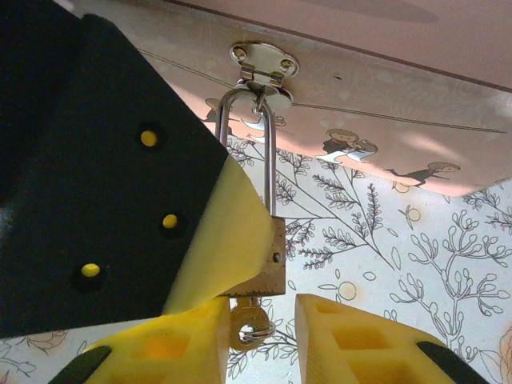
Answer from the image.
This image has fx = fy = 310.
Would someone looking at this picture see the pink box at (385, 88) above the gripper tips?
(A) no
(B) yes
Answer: (B)
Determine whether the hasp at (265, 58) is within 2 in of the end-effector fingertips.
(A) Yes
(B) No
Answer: (B)
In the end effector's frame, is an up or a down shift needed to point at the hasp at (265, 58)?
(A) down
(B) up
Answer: (B)
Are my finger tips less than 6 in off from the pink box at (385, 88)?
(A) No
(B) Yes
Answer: (B)
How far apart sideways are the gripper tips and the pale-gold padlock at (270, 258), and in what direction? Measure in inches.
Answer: 0.1 in to the right
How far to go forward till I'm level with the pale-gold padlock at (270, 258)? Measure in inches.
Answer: 0.4 in
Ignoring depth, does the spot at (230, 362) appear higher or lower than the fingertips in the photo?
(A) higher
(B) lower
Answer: (B)
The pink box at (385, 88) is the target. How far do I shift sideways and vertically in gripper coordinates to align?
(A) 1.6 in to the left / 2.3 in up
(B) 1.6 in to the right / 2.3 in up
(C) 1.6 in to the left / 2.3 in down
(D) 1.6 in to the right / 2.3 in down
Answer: (B)
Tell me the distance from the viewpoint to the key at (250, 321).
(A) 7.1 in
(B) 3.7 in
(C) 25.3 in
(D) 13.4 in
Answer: (B)
